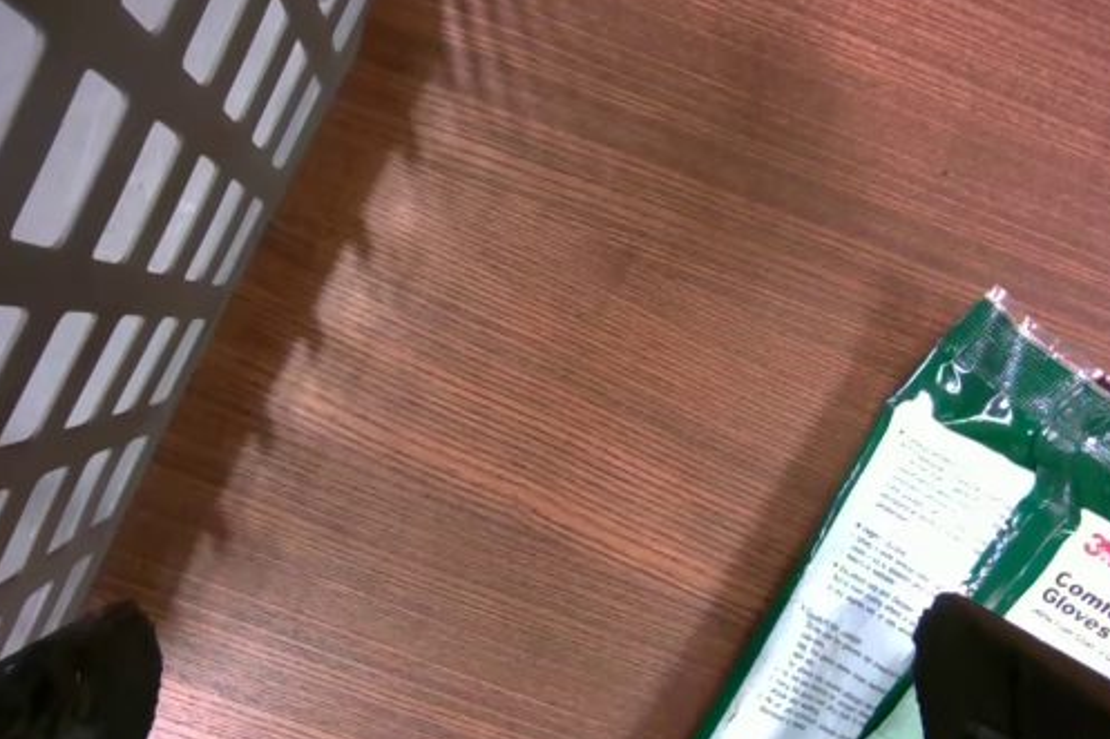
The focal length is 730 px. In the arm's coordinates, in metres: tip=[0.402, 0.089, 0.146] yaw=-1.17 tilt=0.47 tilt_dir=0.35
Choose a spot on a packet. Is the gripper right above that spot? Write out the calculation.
Packet: pixel (1030, 501)
Where the gripper would land: (522, 484)
Offset right in the image: about 0.173 m
Offset up in the image: about -0.003 m
Image right, in the arm's axes = (cos(yaw), sin(yaw)) = (cos(-1.17), sin(-1.17)) = (0.390, -0.921)
Image up, in the arm's axes = (-sin(yaw), cos(yaw)) = (0.921, 0.390)
Move = offset right * image right + offset up * image up = 0.173 * (0.390, -0.921) + (-0.003) * (0.921, 0.390) = (0.065, -0.161) m
Goal = tip + move = (0.402, 0.089) + (0.065, -0.161) = (0.467, -0.072) m
Length of the move = sqrt(0.065^2 + (-0.161)^2) = 0.174 m
Lined up (within 0.02 m)? 0.174 >= 0.02, so no
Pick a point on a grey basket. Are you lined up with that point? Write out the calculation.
Grey basket: pixel (68, 123)
Where the gripper would land: (522, 484)
Offset right in the image: about -0.066 m
Offset up in the image: about 0.070 m
Image right, in the arm's axes = (cos(yaw), sin(yaw)) = (cos(-1.17), sin(-1.17)) = (0.390, -0.921)
Image up, in the arm's axes = (-sin(yaw), cos(yaw)) = (0.921, 0.390)
Move = offset right * image right + offset up * image up = -0.066 * (0.390, -0.921) + 0.070 * (0.921, 0.390) = (0.039, 0.088) m
Goal = tip + move = (0.402, 0.089) + (0.039, 0.088) = (0.441, 0.177) m
Length of the move = sqrt(0.039^2 + 0.088^2) = 0.096 m
Lined up (within 0.02 m)? 0.096 >= 0.02, so no
